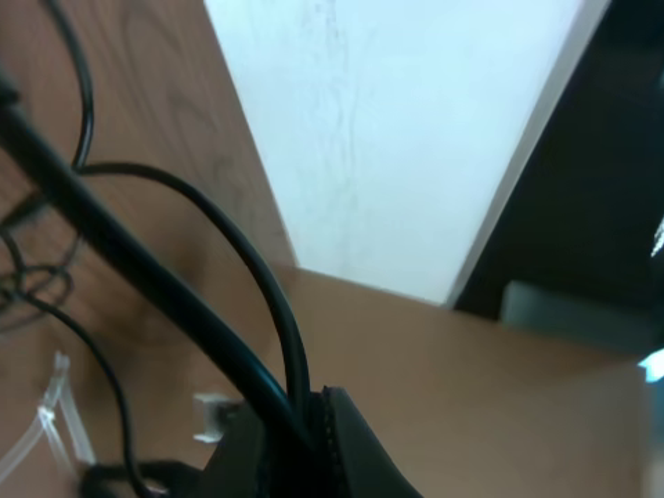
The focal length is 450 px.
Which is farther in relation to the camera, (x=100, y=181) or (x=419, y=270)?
(x=419, y=270)

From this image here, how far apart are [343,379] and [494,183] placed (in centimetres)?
55.8

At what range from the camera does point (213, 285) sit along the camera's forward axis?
674 millimetres

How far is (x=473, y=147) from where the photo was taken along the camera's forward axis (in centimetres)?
55.5

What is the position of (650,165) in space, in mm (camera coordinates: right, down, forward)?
(479, -126, 713)

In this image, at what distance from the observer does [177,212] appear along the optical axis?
0.523 metres

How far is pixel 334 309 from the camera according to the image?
106.6 centimetres

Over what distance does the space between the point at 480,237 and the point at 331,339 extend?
1.424ft

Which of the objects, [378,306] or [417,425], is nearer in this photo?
[417,425]

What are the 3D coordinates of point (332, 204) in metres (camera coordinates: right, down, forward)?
(0.000, -0.078, 0.781)

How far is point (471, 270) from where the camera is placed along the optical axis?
85.7 centimetres

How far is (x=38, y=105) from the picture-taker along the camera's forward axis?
0.305 meters

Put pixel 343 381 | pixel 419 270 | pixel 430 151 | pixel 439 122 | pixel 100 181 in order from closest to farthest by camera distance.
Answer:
pixel 100 181
pixel 439 122
pixel 430 151
pixel 419 270
pixel 343 381

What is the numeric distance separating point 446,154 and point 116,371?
0.473 metres

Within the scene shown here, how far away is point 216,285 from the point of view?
0.686m

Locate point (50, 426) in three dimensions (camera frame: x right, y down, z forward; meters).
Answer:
(-0.267, 0.169, 0.402)

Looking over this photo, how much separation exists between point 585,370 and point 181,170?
3.017 ft

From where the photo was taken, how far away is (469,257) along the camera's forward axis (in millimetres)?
818

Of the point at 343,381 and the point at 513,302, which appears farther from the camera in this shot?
the point at 513,302

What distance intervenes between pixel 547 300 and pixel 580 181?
41.6 cm

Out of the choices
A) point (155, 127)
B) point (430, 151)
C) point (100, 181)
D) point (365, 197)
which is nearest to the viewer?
point (100, 181)

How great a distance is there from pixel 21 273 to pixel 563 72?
20.09 inches

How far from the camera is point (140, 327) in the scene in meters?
0.508
